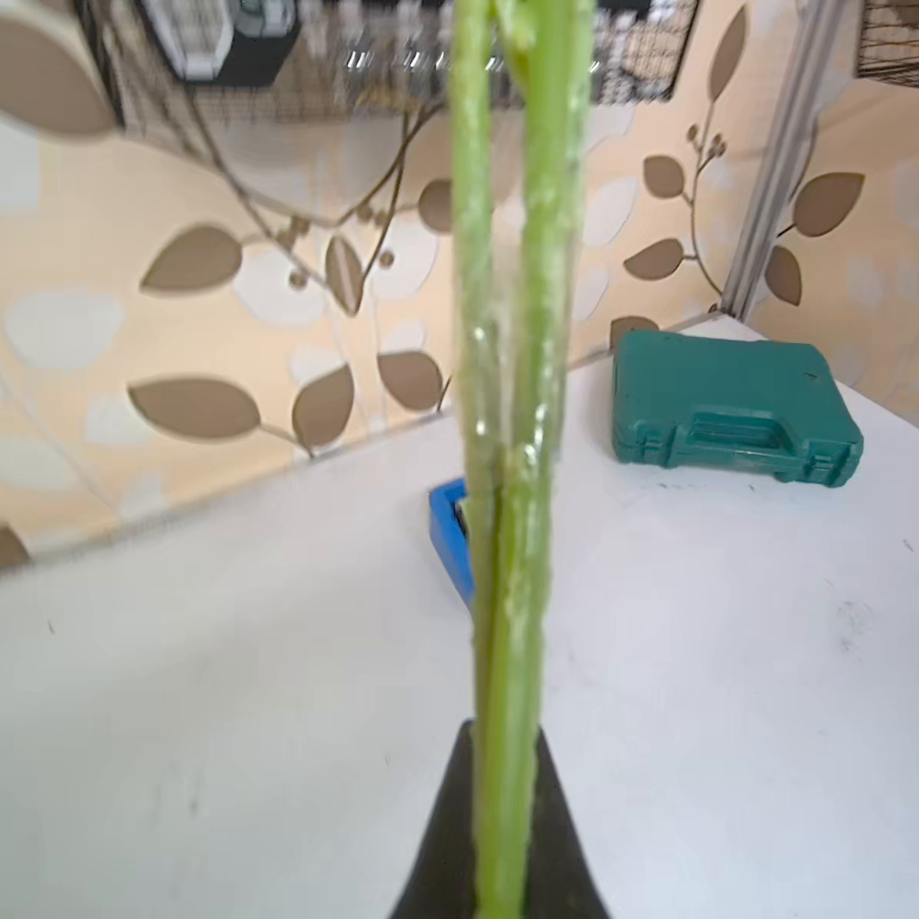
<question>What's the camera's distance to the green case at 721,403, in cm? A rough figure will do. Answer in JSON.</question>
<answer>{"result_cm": 54}</answer>
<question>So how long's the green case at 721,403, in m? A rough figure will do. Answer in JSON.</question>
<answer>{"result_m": 0.24}</answer>
